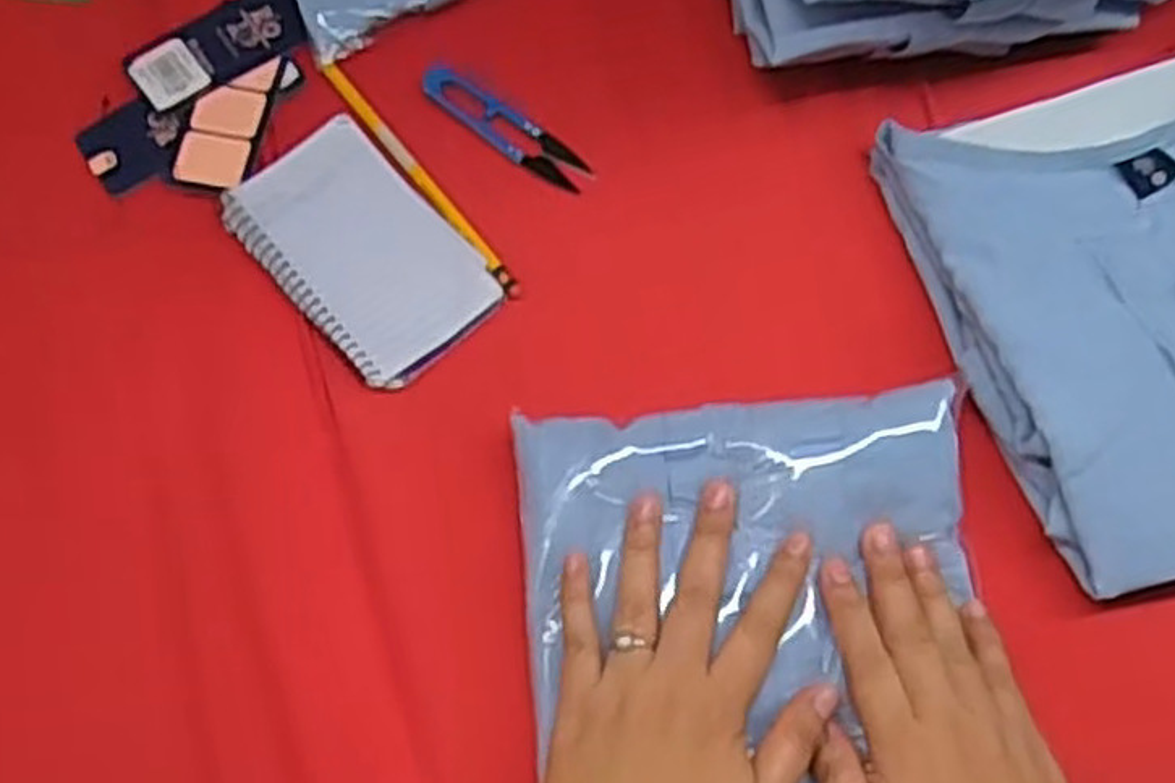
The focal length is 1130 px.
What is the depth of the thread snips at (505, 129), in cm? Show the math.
Edge pixels: (422, 75), (579, 186)
Real size ~ 10.2 cm
Size in the image = sqrt((579 - 422)**2 + (186 - 75)**2) = 192 px
Distance = focal length * real size / size in the image = 1130 * 10.2 / 192 = 60.0 cm
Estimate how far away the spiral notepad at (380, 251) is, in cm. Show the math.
Edge pixels: (275, 159), (449, 347)
Real size ~ 13.0 cm
Size in the image = sqrt((449 - 275)**2 + (347 - 159)**2) = 256 px
Distance = focal length * real size / size in the image = 1130 * 13.0 / 256 = 57.4 cm
